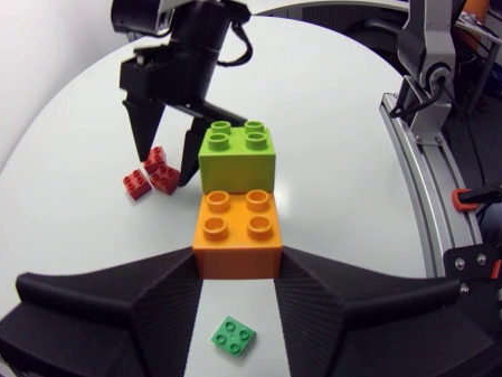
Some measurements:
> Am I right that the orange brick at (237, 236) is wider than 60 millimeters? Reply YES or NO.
NO
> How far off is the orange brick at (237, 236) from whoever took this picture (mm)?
approx. 91 millimeters
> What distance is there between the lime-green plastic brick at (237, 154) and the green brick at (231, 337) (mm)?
approx. 191 millimeters
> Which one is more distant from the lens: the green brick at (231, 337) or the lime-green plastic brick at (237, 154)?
the green brick
